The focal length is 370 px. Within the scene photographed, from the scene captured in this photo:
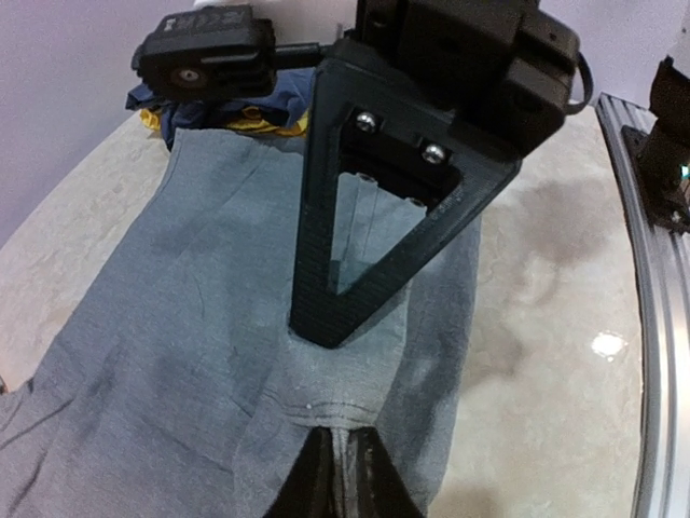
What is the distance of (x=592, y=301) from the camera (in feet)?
0.818

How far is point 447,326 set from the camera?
9.37 inches

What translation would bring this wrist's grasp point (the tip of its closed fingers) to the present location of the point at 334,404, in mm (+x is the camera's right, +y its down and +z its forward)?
(-2, -12, 1)

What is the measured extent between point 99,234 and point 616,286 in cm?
50.9

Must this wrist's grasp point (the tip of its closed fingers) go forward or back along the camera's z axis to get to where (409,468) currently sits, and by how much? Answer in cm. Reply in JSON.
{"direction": "forward", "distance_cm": 8.8}

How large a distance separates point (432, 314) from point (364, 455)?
0.184 m

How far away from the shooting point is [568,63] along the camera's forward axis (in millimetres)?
74

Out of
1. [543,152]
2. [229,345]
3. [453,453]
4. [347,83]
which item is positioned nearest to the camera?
[347,83]

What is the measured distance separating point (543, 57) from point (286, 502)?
11.8cm

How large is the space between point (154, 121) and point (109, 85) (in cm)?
13.2

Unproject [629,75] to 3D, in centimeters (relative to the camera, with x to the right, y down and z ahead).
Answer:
(47.7, -29.5, 43.0)

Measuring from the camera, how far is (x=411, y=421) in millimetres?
201

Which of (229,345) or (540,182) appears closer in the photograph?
(229,345)

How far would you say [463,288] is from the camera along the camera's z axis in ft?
0.840

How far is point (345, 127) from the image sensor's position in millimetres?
99

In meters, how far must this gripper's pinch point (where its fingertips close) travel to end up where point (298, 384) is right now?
0.023

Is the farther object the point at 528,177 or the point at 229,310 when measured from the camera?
the point at 528,177

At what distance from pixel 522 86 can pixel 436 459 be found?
19.2 centimetres

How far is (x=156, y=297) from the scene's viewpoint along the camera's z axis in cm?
27.4

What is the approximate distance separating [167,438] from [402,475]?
152 mm

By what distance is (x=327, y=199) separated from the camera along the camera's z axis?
0.097 m

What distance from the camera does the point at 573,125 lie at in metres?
0.410

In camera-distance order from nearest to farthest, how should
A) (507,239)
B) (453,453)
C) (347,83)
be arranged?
(347,83) → (453,453) → (507,239)

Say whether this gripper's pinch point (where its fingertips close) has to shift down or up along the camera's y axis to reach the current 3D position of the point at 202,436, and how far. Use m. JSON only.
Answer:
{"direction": "down", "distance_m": 0.065}

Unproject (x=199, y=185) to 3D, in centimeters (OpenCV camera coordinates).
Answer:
(-15.2, -7.2, 36.8)

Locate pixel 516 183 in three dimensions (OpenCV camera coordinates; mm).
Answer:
(178, -70, 340)
